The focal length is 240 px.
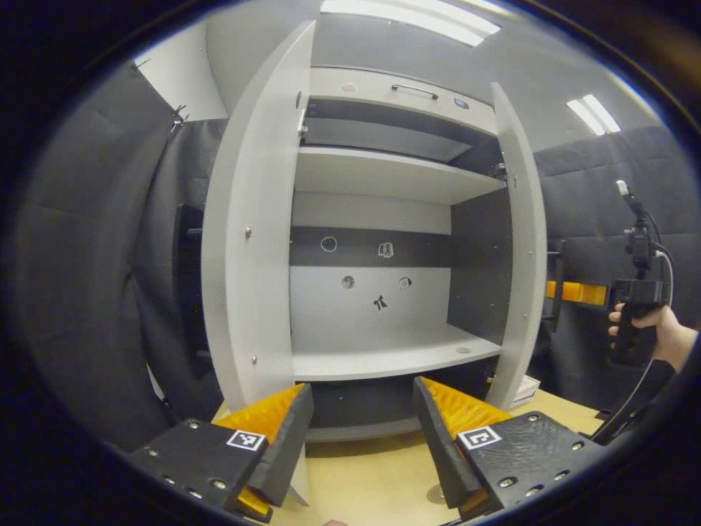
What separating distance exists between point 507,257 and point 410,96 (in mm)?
493

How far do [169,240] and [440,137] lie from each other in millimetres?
1044

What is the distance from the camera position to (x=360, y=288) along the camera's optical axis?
65.0 cm

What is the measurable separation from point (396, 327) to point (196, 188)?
1.00 metres

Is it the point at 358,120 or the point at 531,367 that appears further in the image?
the point at 531,367

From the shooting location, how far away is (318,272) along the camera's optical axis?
24.71 inches

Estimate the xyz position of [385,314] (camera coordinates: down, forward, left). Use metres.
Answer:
(0.172, 0.664, -0.102)

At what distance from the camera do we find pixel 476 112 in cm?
43.4

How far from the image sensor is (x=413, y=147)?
23.23 inches

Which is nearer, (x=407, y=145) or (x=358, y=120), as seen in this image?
(x=358, y=120)

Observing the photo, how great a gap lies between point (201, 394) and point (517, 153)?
4.749 feet

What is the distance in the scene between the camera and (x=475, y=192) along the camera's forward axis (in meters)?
0.53

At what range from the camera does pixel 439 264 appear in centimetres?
69.7

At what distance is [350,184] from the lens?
1.814 feet

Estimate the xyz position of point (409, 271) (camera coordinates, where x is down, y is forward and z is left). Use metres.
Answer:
(0.028, 0.678, -0.175)

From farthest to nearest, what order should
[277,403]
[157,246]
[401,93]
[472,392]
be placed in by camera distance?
[157,246]
[472,392]
[401,93]
[277,403]

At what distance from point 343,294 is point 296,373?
0.30 metres

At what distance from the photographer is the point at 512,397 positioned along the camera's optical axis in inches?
13.92

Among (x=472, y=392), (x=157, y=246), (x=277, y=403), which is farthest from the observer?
(x=157, y=246)

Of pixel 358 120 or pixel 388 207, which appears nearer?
pixel 358 120

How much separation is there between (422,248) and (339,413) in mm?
589

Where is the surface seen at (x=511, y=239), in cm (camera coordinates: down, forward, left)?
(-6.4, 43.7, -36.5)

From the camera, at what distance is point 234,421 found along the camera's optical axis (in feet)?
0.27
